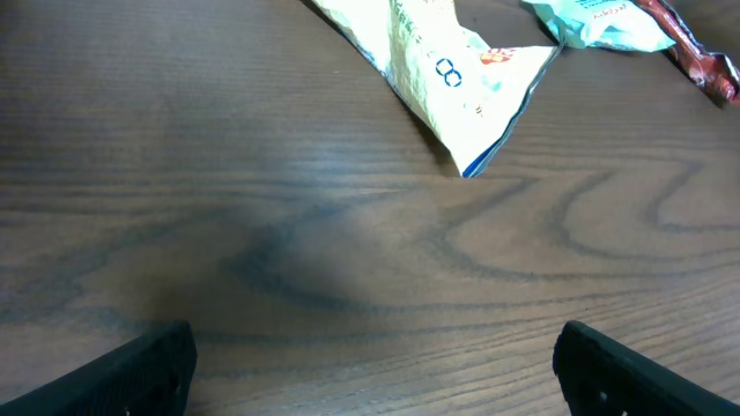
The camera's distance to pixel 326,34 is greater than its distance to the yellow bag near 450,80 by 5.3 cm.
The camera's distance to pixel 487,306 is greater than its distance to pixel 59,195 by 4.2 cm.
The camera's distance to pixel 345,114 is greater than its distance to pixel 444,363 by 4.6 cm.
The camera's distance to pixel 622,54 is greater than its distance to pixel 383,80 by 10.4 cm.
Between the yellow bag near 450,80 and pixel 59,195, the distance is 21.7 cm.
